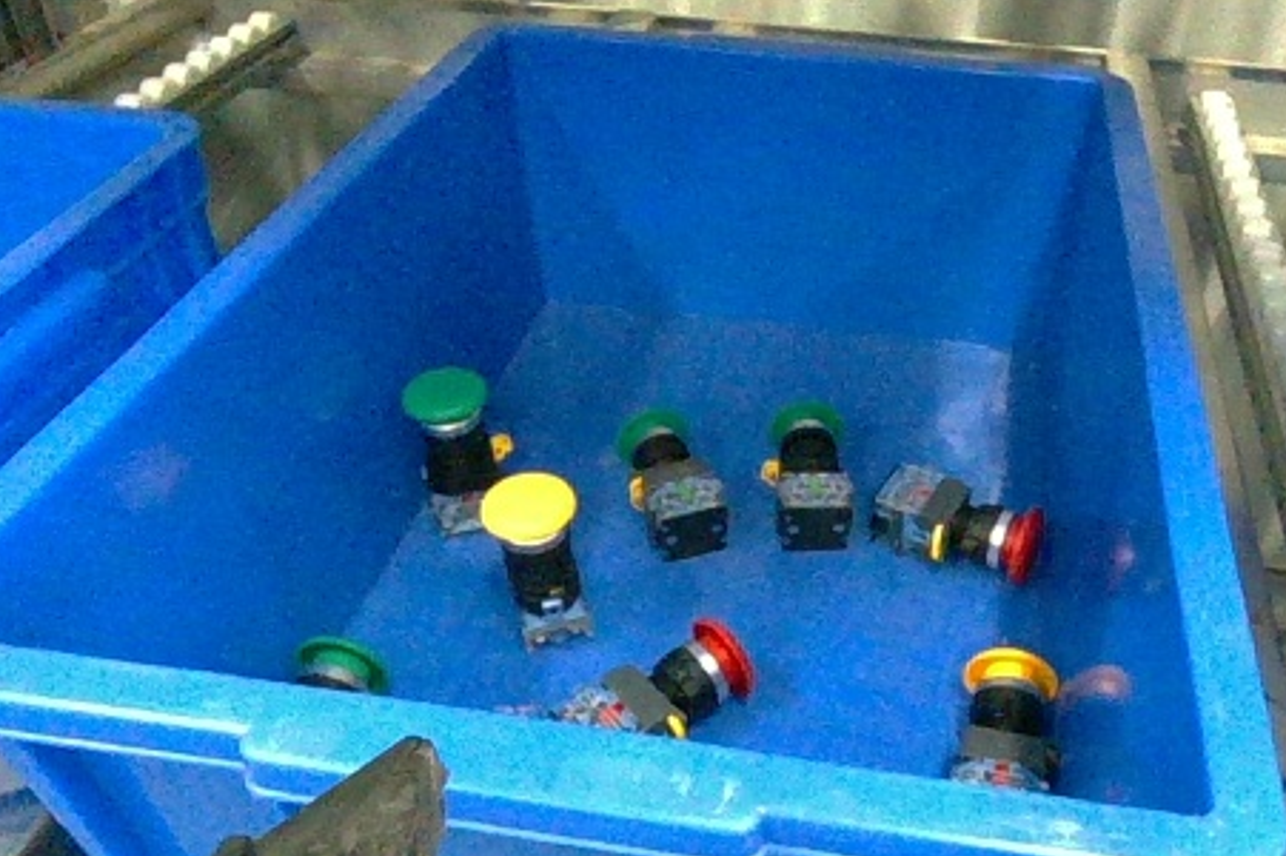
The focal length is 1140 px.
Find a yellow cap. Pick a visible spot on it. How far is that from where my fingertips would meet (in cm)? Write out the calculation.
Where the fingertips would meet: pixel (902, 786), depth ≈ 10.2 cm
Yellow cap: pixel (528, 512), depth ≈ 47.8 cm
Forward = object depth − fingertip depth = 47.8 − 10.2 = 37.6 cm
Right of the fingertips ≈ -12.4 cm
Down from the fingertips ≈ -3.6 cm
Total distance = √(forward² + right² + down²) = √(37.6² + (-12.4)² + (-3.6)²) = 39.8 cm
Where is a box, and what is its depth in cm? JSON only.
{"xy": [725, 848], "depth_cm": 24.1}
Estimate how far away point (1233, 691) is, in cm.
27.9
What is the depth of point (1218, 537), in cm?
33.0
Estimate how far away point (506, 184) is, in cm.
64.2
